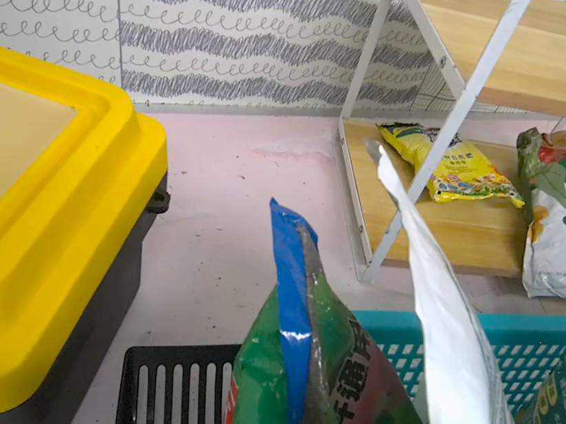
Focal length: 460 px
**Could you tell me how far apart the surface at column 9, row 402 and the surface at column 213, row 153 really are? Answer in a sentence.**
From the surface at column 9, row 402 to the surface at column 213, row 153 it is 35.7 cm.

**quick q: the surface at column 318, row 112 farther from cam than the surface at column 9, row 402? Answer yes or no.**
yes

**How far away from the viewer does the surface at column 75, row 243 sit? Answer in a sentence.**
Seen from the camera, the surface at column 75, row 243 lies at a depth of 22.1 cm.

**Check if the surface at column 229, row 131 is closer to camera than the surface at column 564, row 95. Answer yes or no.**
no

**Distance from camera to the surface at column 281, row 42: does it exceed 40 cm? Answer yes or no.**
yes

